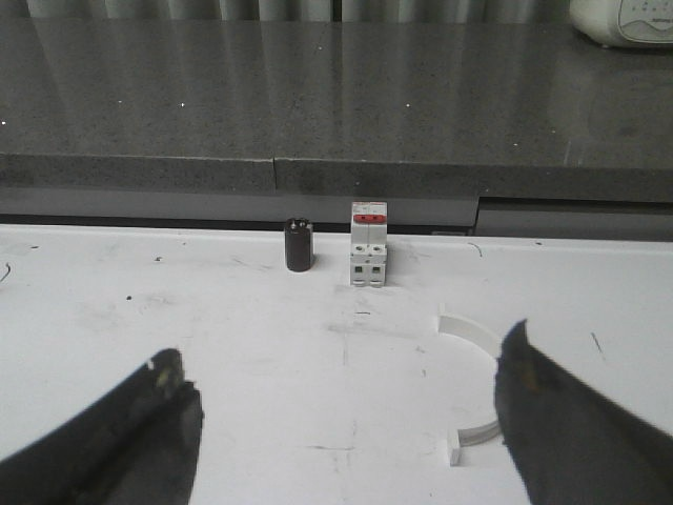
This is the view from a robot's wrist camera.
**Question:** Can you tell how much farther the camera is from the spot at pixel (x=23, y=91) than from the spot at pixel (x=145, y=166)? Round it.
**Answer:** The spot at pixel (x=23, y=91) is farther from the camera than the spot at pixel (x=145, y=166) by 6 in.

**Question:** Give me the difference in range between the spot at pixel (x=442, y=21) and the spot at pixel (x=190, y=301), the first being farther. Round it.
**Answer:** The depth of the spot at pixel (x=442, y=21) exceeds that of the spot at pixel (x=190, y=301) by 22 in.

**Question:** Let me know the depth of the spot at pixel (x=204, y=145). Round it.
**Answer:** The distance from the camera to the spot at pixel (x=204, y=145) is 23 in.

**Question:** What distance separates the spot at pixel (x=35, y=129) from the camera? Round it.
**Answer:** Measured from the camera, the spot at pixel (x=35, y=129) is 25 in away.

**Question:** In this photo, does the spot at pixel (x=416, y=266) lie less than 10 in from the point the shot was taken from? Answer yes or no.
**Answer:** No

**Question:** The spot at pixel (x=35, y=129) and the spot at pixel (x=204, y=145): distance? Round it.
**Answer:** A straight line from the spot at pixel (x=35, y=129) to the spot at pixel (x=204, y=145) would be 8 in long.

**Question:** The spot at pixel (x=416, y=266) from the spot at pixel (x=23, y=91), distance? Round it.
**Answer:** Straight-line distance, the spot at pixel (x=416, y=266) to the spot at pixel (x=23, y=91): 24 in.

